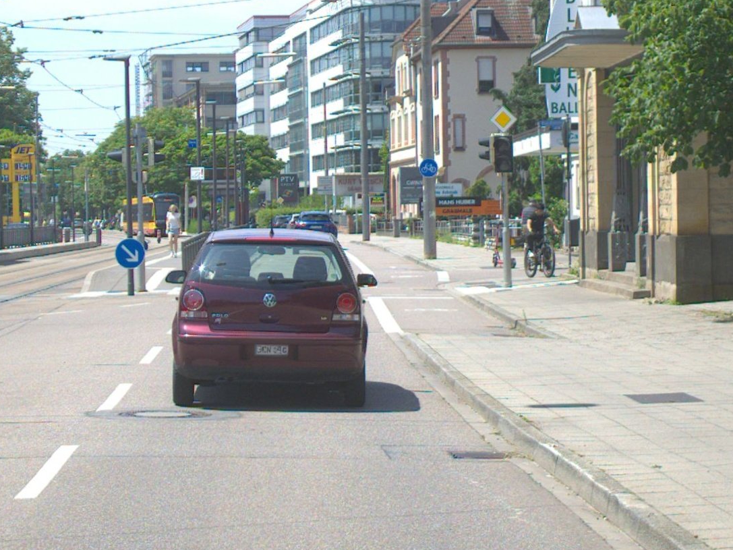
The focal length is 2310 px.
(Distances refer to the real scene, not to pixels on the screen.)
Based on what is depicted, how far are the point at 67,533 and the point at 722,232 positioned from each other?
986 inches

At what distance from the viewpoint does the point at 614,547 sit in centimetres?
1121

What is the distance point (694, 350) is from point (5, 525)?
1429 cm

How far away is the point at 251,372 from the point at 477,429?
1.95 metres

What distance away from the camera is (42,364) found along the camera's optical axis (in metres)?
24.6

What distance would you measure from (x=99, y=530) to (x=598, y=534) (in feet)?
8.22

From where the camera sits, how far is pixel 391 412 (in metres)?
18.7

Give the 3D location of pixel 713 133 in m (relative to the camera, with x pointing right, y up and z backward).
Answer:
(4.70, 1.92, -31.60)

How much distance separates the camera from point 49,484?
528 inches

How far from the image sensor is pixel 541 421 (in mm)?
16766

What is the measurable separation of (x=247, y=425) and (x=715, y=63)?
1311 cm

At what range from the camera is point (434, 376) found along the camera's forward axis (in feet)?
75.0

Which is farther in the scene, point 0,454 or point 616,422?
point 616,422

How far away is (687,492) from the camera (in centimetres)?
1239

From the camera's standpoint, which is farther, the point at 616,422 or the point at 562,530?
the point at 616,422

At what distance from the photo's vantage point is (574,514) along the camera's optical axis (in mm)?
12432

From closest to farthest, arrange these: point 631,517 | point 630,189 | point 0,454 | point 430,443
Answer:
point 631,517, point 0,454, point 430,443, point 630,189

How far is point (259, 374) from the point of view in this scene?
18170mm

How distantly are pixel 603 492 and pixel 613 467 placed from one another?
0.66 m

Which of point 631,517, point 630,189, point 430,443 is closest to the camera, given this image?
point 631,517

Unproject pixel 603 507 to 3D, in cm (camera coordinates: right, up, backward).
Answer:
(131, -127, -1284)

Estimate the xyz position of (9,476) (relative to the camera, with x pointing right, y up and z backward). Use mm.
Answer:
(-2169, -1220, -13982)

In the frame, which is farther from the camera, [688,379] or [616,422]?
[688,379]
